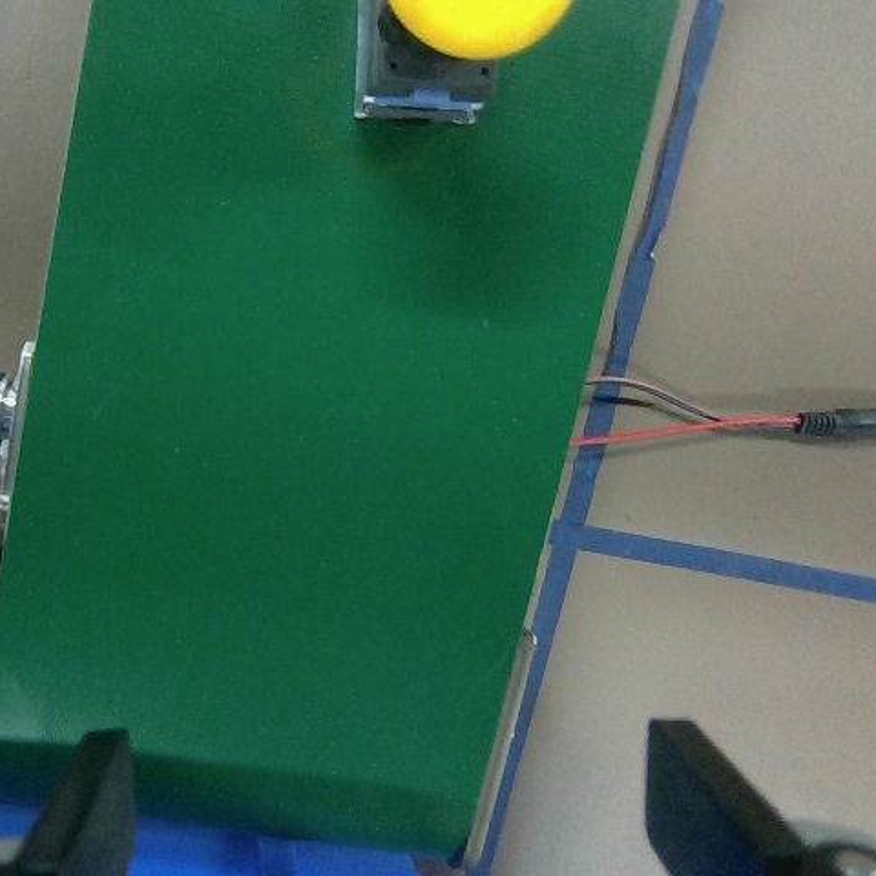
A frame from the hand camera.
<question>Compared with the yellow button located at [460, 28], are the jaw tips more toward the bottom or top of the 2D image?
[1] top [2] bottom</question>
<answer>2</answer>
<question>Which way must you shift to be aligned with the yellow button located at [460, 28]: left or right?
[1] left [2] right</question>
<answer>2</answer>
